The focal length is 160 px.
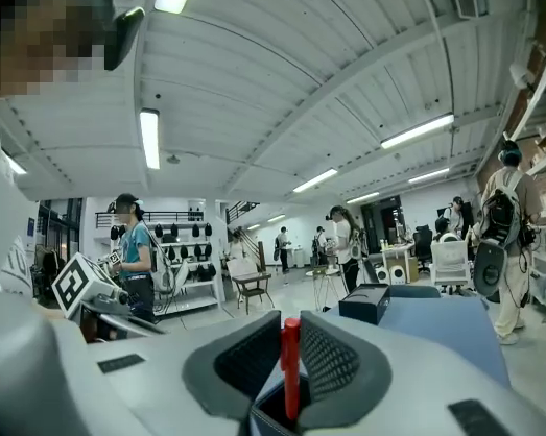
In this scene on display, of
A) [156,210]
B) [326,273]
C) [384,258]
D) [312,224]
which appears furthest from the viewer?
[156,210]

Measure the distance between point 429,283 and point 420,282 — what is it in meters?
0.204

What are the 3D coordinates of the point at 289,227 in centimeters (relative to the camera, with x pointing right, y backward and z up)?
(49.6, -466.8, -29.7)

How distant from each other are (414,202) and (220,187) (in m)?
5.842

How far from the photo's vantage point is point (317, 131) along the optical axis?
2.334m

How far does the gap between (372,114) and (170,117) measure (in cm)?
281.0

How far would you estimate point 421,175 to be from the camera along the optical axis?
3.181m

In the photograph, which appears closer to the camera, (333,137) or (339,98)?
(339,98)

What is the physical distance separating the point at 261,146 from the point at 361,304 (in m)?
2.621

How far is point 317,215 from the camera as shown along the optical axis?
14.360 ft

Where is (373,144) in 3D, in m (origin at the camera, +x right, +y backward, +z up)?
(1.933, -2.600, 1.501)

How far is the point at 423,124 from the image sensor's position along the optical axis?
4.792 ft

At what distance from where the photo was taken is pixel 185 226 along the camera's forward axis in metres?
2.933

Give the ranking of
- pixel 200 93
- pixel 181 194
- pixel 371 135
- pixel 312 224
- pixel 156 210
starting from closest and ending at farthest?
1. pixel 200 93
2. pixel 371 135
3. pixel 181 194
4. pixel 312 224
5. pixel 156 210

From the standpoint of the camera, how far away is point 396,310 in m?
0.424

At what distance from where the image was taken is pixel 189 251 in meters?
2.933

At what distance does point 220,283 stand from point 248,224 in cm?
201.7

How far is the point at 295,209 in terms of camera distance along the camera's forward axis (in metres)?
4.680

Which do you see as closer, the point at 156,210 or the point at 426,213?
the point at 426,213

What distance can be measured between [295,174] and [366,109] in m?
2.155

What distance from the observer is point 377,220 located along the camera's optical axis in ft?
13.998

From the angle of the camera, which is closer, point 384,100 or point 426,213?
point 384,100

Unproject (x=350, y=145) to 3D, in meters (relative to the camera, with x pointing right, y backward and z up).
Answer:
(1.446, -2.671, 1.425)
